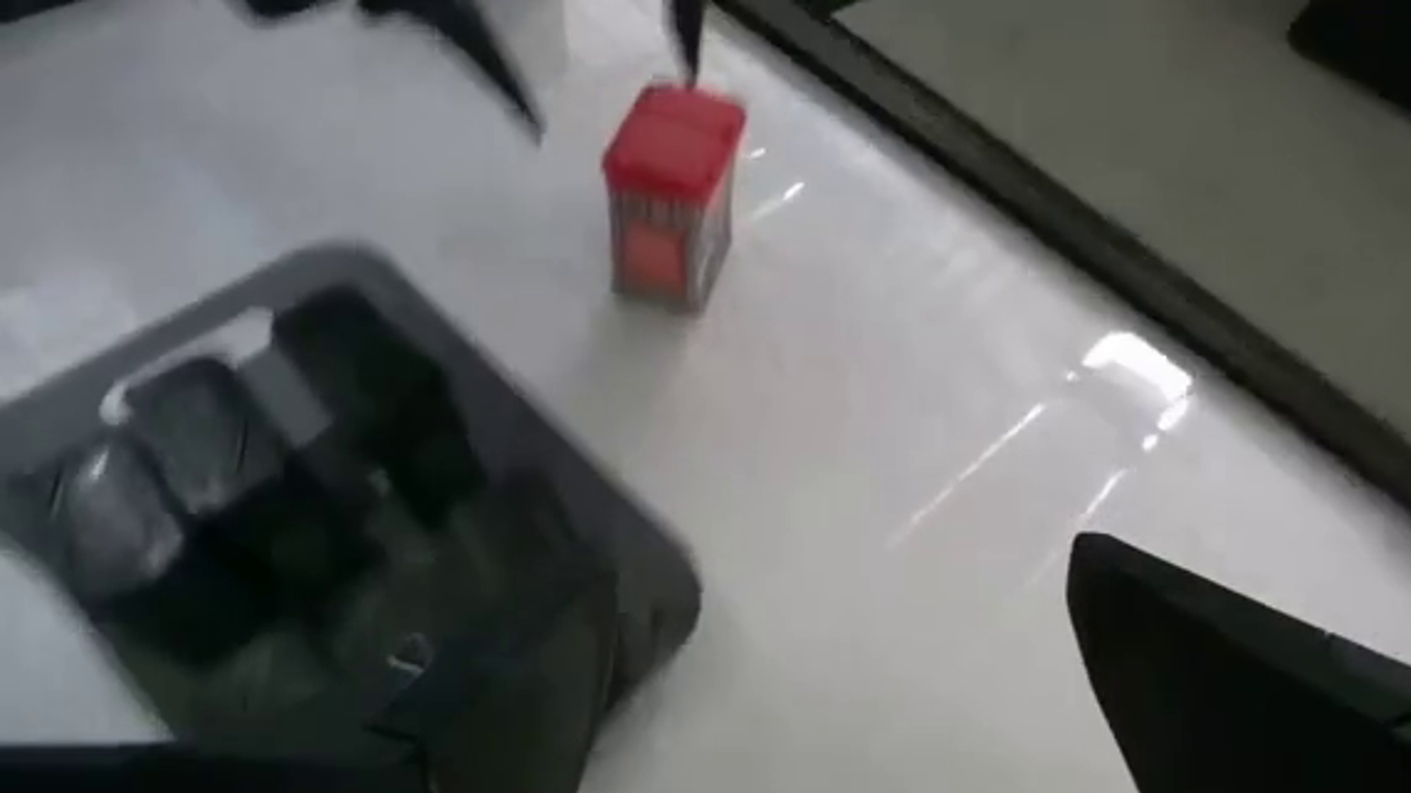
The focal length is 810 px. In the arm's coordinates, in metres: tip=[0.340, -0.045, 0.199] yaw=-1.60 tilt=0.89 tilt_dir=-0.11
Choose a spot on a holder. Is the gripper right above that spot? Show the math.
Holder: pixel (324, 495)
Going straight down, the gripper lands at: (759, 785)
Error right in the picture ≈ -0.147 m
Error up in the picture ≈ 0.075 m
Picture right, in the arm's axes = (cos(yaw), sin(yaw)) = (cos(-1.60), sin(-1.60)) = (-0.029, -1.000)
Picture up, in the arm's axes = (-sin(yaw), cos(yaw)) = (1.000, -0.029)
Move = error right · picture right + error up · picture up = -0.147 · (-0.029, -1.000) + 0.075 · (1.000, -0.029) = (0.079, 0.145) m
New position = tip + move = (0.340, -0.045) + (0.079, 0.145) = (0.419, 0.100) m
Length of the move = √(0.079² + 0.145²) = 0.165 m
Lined up (within 0.02 m)? 0.165 ≥ 0.02, so no
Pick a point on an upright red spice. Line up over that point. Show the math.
Upright red spice: pixel (673, 191)
Going straight down, the gripper lands at: (759, 785)
Error right in the picture ≈ -0.045 m
Error up in the picture ≈ 0.209 m
Picture right, in the arm's axes = (cos(yaw), sin(yaw)) = (cos(-1.60), sin(-1.60)) = (-0.029, -1.000)
Picture up, in the arm's axes = (-sin(yaw), cos(yaw)) = (1.000, -0.029)
Move = error right · picture right + error up · picture up = -0.045 · (-0.029, -1.000) + 0.209 · (1.000, -0.029) = (0.210, 0.039) m
New position = tip + move = (0.340, -0.045) + (0.210, 0.039) = (0.550, -0.006) m
Length of the move = √(0.210² + 0.039²) = 0.214 m
Lined up before moving (within 0.02 m)? 0.214 ≥ 0.02, so no
